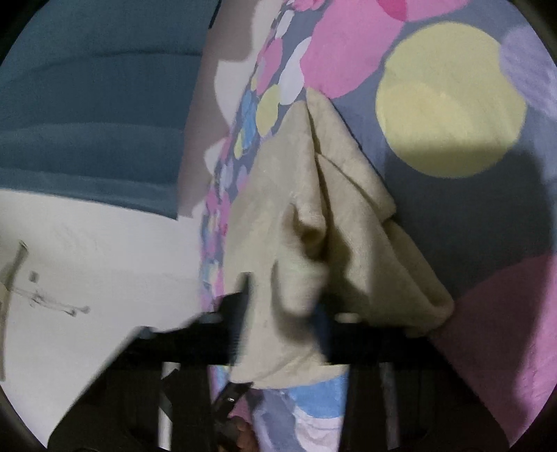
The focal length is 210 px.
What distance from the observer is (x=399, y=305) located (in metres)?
0.076

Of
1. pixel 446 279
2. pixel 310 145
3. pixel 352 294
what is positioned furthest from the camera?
pixel 310 145

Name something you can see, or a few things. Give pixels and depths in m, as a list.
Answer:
- garment (313,173): 0.138 m

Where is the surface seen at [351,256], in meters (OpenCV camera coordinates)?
(0.037, 0.016, 0.105)

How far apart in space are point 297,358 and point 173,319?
1.245 metres

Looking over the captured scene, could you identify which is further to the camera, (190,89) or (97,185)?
(97,185)

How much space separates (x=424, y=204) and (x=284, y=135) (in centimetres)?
15.5

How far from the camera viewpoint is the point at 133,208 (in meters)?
0.771

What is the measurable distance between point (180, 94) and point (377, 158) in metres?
0.606

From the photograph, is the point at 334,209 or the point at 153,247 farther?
the point at 153,247

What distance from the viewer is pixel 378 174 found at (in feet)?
0.376

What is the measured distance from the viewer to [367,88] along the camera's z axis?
122mm

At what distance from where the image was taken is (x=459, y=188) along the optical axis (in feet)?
0.215

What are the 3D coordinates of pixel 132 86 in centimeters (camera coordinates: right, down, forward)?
(-42.2, -39.7, 41.1)

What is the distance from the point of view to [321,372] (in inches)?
4.71

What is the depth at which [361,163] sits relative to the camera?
0.389 feet

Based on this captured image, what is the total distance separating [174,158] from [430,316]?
722 millimetres

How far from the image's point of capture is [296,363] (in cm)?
13.7
